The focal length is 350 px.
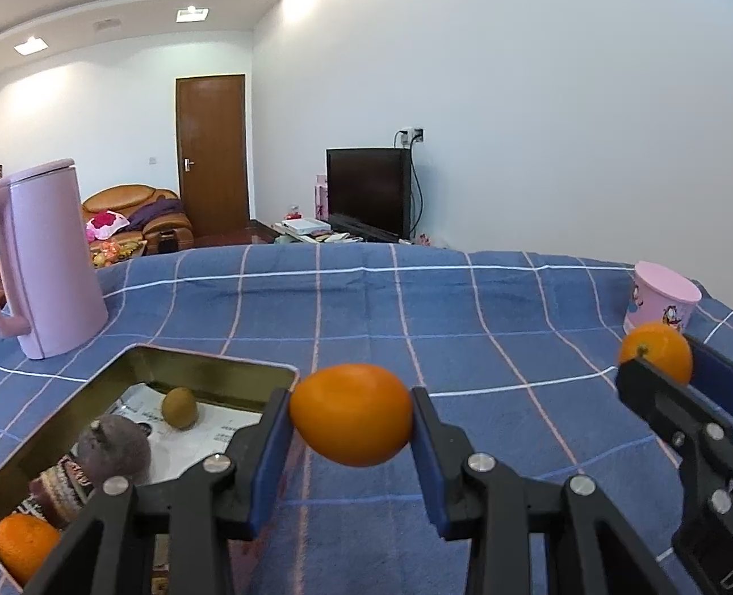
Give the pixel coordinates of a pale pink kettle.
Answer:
(38,262)

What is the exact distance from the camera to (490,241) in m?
1.397

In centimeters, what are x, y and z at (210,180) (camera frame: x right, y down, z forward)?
(-189.7, -146.0, 381.0)

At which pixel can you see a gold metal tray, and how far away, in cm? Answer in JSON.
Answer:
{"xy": [214, 366], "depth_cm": 22.3}

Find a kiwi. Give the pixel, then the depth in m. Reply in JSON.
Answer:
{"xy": [180, 408], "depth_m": 0.204}

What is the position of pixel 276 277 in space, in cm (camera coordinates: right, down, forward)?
(-10.2, -2.3, 38.3)

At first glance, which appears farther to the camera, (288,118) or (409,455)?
(288,118)

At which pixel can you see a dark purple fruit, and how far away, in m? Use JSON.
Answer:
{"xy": [114, 445], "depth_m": 0.140}

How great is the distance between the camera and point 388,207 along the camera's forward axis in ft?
5.574

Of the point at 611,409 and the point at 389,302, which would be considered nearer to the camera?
the point at 611,409

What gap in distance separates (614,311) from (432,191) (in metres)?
1.359

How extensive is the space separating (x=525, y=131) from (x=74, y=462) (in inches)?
57.34

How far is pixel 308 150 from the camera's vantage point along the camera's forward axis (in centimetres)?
265.0

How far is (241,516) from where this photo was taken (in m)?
0.061

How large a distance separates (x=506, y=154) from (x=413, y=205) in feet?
2.033

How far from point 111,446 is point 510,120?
57.56 inches

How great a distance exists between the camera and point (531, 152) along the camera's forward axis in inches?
44.12

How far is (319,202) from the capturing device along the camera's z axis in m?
2.386

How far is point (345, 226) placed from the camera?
206.1cm

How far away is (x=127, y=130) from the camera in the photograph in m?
2.970

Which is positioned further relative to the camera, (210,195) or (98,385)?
(210,195)
